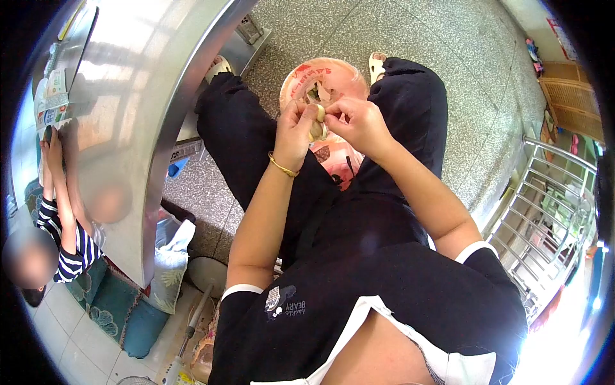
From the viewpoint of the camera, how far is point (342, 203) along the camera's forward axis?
383mm

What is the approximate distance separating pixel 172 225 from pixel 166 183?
31.8 cm

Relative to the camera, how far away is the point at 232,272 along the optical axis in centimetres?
30.1

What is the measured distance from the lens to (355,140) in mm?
272

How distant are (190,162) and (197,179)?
8.9cm

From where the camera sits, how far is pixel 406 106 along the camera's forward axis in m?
0.362

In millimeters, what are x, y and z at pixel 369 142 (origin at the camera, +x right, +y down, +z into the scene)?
(84, -82, 266)

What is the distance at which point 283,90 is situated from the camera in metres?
0.519

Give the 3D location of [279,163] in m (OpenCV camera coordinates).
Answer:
(-0.048, -0.055, 0.292)

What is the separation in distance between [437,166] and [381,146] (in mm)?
195

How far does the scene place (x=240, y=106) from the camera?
1.042 feet

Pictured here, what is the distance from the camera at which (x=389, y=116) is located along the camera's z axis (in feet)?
1.313

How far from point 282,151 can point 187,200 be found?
85.5 centimetres

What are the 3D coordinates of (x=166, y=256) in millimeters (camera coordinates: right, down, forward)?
(-572, 224, 606)

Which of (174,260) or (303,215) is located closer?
(303,215)

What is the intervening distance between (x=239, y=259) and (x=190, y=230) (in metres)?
0.605

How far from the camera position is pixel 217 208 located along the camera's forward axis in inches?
35.81

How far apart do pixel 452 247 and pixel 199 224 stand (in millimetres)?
1082

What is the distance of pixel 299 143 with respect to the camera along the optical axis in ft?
0.934
